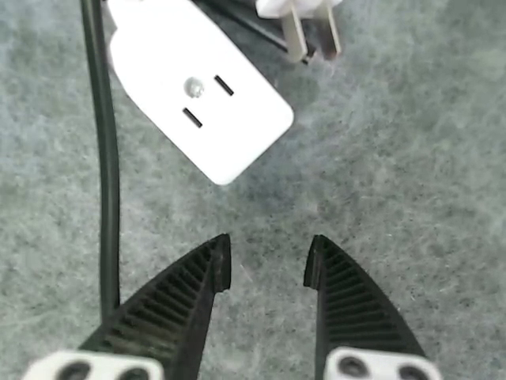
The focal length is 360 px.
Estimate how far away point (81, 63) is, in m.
0.111
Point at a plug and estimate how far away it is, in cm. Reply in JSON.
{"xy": [290, 11], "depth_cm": 9.9}
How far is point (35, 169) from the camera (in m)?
0.119
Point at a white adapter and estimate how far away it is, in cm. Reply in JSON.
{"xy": [178, 66], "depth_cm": 9.5}
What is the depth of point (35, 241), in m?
0.125
